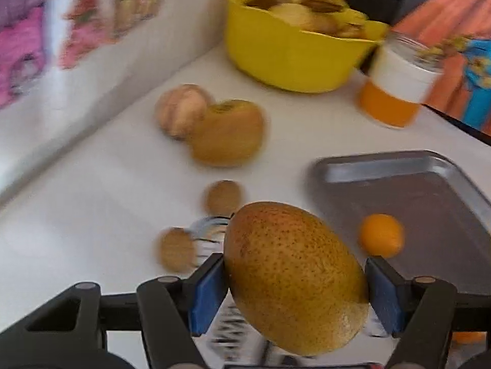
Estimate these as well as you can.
true width of the speckled mango at <297, 284>: 61mm.
the brown oval fruit at <229, 136> to the speckled mango at <297, 284> straight line: 183mm.
the brown oval fruit at <229, 136> physical width: 58mm.
